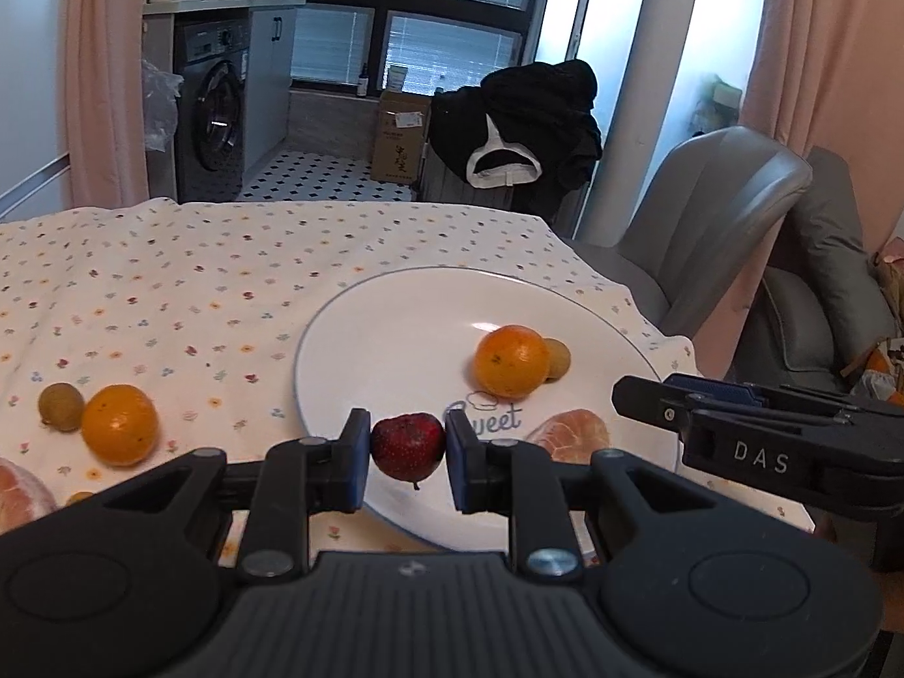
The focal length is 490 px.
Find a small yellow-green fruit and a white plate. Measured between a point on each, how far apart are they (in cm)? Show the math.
Small yellow-green fruit: pixel (557, 358), depth ≈ 28.6 cm
White plate: pixel (364, 353), depth ≈ 27.3 cm
Difference in the image plane ≈ 11.6 cm
Depth difference = 28.6 - 27.3 = 1.3 cm
Distance = √(difference in the image plane² + depth difference²) = √(11.6² + 1.3²) = 11.7 cm
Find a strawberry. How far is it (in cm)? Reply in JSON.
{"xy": [407, 446], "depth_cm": 13.4}
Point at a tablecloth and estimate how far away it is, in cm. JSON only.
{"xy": [155, 288], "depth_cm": 31.7}
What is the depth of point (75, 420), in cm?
20.5
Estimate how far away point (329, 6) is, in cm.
230.2
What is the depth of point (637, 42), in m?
1.005
